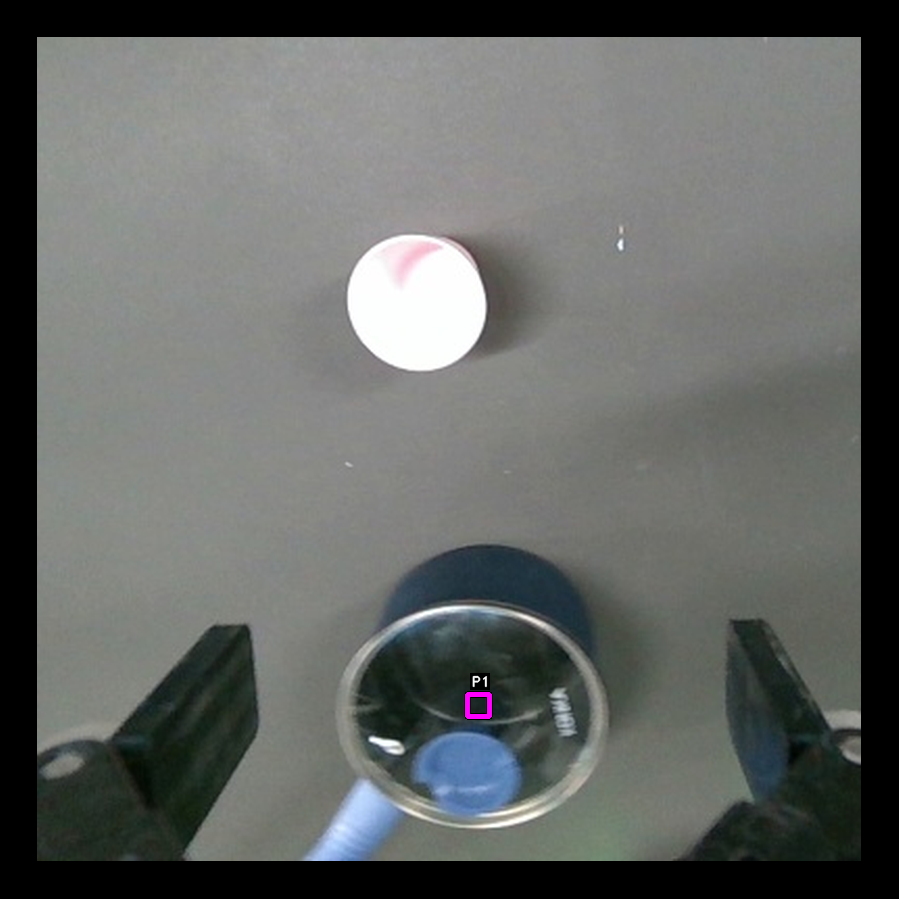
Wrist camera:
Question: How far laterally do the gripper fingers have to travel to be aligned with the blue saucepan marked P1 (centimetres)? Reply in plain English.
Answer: To line the gripper up with the blue saucepan marked P1, it needs to move 3.2 cm to the left.

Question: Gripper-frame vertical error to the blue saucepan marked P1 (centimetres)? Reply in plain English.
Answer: Looking through the wrist camera, the vertical separation between the gripper's forward line and the blue saucepan marked P1 is 18.0 cm down.

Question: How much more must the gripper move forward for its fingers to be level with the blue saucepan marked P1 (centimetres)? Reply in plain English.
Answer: In the pointing direction, the distance still to close between the jaws and the blue saucepan marked P1 is 33.1 cm.

